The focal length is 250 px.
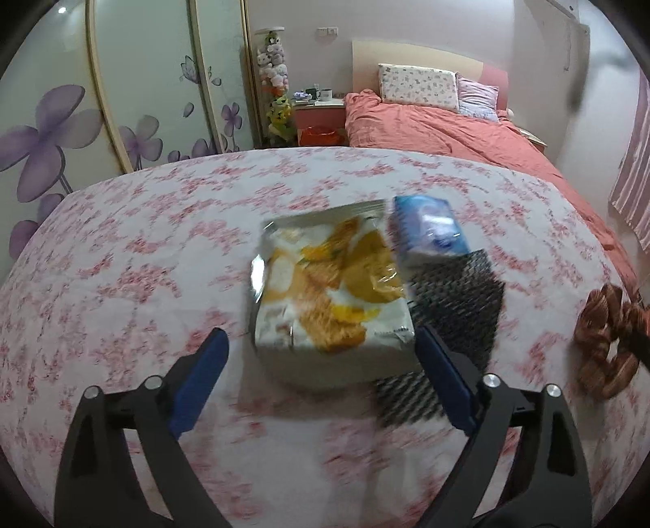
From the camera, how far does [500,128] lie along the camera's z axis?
1355 mm

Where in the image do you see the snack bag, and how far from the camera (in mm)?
[325,293], 128 mm

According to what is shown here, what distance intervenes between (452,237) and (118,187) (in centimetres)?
52.8

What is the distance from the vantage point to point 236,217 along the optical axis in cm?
23.3

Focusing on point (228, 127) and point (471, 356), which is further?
point (228, 127)

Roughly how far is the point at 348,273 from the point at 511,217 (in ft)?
0.767

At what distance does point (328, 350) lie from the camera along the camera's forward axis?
104 mm

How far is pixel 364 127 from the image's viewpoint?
3.955ft

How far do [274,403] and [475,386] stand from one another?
4.06 inches

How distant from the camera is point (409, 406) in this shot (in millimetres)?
118

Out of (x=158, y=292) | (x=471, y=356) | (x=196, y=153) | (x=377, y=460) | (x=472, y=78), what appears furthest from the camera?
(x=472, y=78)

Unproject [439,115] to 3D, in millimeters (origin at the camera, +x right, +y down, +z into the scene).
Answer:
(813, -1051, 1389)

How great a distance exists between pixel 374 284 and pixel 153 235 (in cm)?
23.6

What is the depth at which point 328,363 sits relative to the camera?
0.356ft

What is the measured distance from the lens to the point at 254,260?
19.4 cm

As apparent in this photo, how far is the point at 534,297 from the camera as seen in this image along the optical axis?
0.514 ft

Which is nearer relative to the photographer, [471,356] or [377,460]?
[377,460]

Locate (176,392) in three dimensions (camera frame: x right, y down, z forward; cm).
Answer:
(-4.8, 4.1, 6.4)
